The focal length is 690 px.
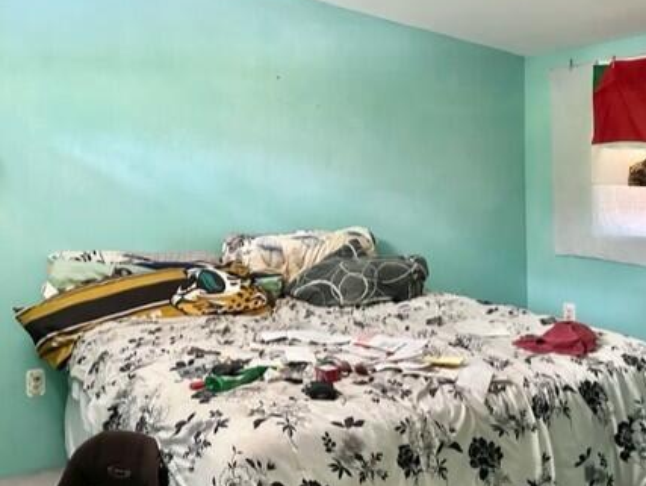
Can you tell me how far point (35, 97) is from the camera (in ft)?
9.90

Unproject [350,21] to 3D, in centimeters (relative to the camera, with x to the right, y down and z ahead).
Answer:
(15, -122, 377)

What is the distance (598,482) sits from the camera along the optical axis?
2.16 metres

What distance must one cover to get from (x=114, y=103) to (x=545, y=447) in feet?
7.62

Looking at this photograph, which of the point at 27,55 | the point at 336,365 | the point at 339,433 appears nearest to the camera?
the point at 339,433

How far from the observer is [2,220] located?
2.98m

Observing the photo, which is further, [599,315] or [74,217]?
[599,315]

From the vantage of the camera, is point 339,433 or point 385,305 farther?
point 385,305

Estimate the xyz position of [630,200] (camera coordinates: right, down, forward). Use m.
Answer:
(1.63, -0.23, 3.77)

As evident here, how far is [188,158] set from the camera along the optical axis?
11.1 ft

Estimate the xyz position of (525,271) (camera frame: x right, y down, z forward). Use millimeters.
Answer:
(1285, 178, 4498)

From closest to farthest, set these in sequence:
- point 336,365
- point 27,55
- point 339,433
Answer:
point 339,433
point 336,365
point 27,55

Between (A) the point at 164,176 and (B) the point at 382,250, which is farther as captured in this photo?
(B) the point at 382,250

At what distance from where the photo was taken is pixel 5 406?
3049mm

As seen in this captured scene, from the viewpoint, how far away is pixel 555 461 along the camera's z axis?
2.07m

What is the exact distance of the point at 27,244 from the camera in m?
3.04

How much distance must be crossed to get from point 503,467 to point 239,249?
5.71ft

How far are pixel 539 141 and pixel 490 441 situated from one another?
278 centimetres

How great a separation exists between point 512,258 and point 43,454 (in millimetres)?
2901

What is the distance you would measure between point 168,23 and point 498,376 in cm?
227

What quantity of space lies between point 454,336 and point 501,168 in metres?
2.05

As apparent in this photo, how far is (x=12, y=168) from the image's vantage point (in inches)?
118

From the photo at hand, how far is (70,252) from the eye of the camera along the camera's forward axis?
310 centimetres
